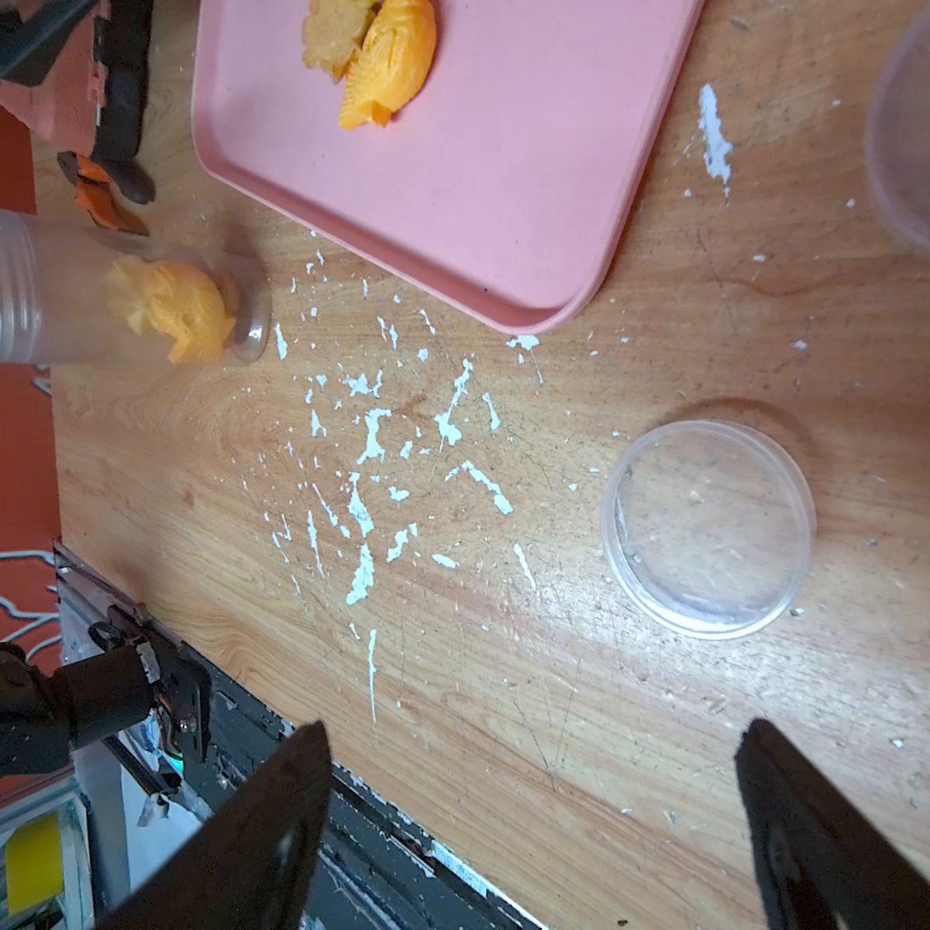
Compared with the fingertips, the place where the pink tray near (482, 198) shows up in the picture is higher.
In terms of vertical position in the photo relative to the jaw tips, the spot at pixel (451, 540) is further up.
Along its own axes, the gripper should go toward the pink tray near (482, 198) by 24 mm to the left and 80 mm up.
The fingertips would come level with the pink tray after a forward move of 169 mm.
